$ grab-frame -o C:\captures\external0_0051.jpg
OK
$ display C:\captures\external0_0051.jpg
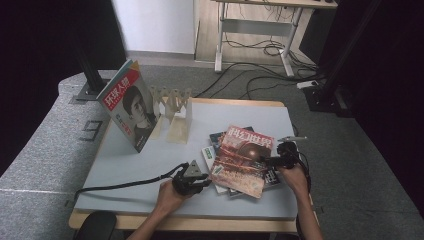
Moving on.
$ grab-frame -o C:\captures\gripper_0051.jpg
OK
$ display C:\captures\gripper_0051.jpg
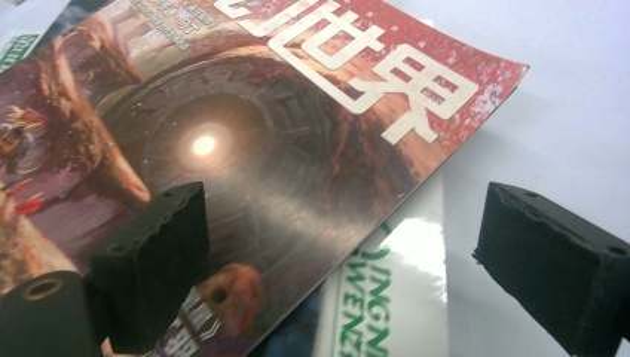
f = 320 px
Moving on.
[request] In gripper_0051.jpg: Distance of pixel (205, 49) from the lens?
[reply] Roughly 0.148 m.
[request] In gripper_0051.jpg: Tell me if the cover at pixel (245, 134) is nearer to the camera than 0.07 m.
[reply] No.
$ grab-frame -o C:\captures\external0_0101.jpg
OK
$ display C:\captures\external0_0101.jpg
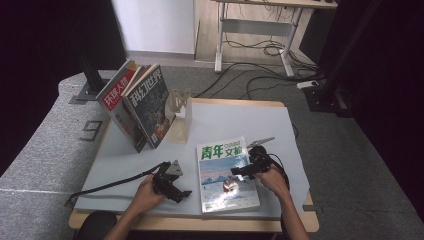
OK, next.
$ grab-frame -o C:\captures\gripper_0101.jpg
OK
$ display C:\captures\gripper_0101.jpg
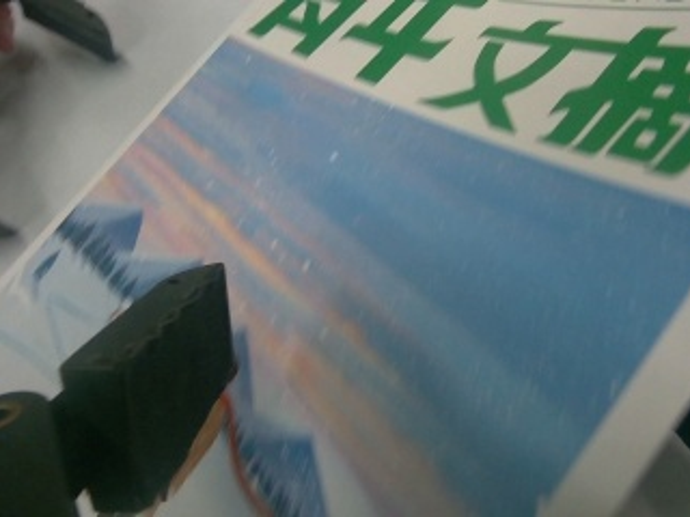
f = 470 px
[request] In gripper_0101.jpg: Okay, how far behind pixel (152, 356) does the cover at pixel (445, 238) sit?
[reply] Roughly 0.055 m.
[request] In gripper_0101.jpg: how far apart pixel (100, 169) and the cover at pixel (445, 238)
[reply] Roughly 0.155 m.
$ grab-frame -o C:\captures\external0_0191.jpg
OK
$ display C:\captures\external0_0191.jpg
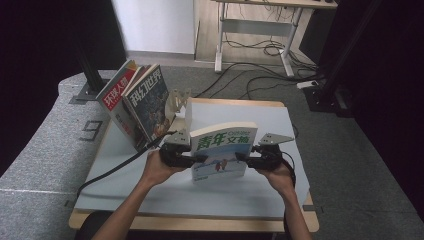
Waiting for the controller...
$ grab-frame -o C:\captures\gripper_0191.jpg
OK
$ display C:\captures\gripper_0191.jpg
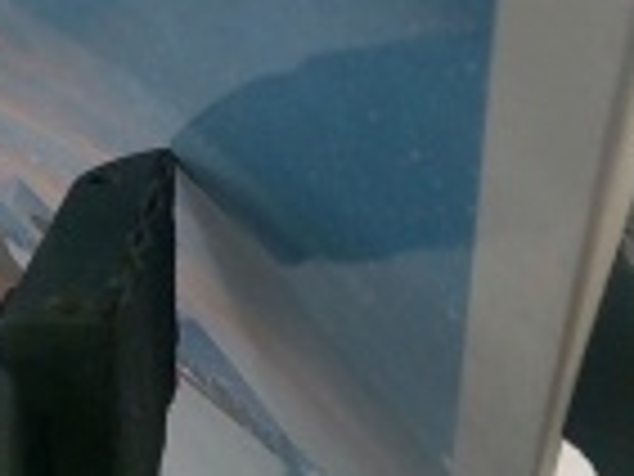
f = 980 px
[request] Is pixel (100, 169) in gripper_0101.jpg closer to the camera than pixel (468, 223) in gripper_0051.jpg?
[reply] No.
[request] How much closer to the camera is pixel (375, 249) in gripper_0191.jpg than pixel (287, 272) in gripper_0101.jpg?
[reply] 0.062 m.
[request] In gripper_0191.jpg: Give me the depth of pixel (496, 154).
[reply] Roughly 0.065 m.
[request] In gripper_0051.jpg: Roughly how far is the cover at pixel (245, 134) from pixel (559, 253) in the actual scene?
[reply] Roughly 0.098 m.
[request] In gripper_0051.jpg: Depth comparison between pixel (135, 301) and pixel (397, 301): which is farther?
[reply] Pixel (397, 301).
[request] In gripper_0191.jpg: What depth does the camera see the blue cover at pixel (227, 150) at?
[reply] Roughly 0.088 m.
